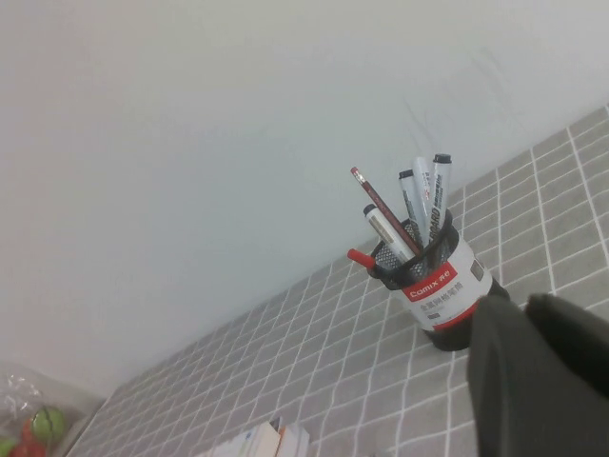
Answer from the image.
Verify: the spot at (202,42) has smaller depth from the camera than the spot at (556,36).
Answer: No
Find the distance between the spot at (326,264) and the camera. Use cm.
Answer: 95.9
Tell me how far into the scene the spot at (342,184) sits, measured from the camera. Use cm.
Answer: 86.8
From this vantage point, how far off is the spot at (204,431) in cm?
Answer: 76.8
